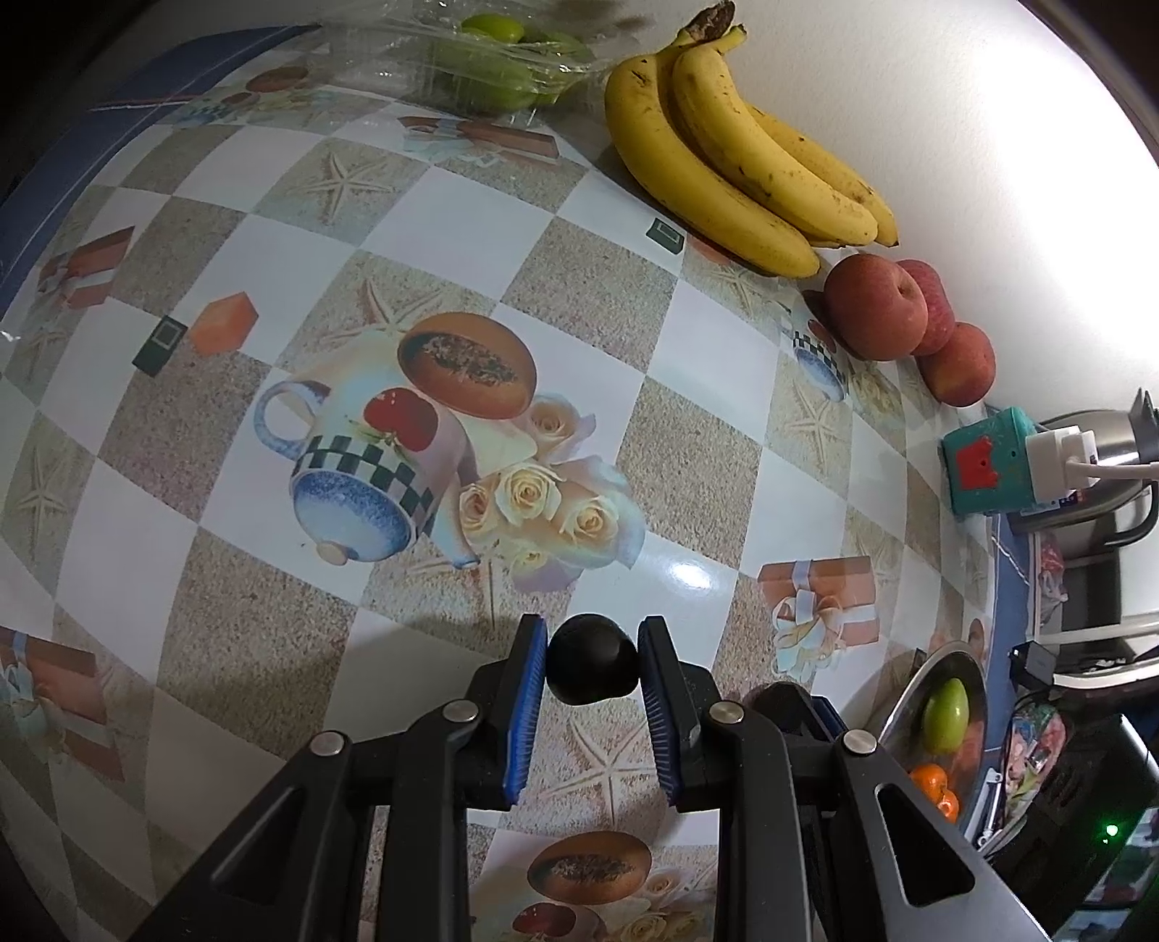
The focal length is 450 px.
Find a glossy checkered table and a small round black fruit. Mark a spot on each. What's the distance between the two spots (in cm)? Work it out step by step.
Glossy checkered table: pixel (406, 240), depth ≈ 14.8 cm
Small round black fruit: pixel (592, 669), depth ≈ 11.1 cm
Offset across the image ≈ 17.0 cm
Depth offset = 14.8 - 11.1 = 3.7 cm
Total distance = sqrt(offset across the image^2 + depth offset^2) = sqrt(17.0^2 + 3.7^2) = 17.4 cm
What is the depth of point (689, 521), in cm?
17.3
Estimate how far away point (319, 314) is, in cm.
13.2
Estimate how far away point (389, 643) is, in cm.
12.7
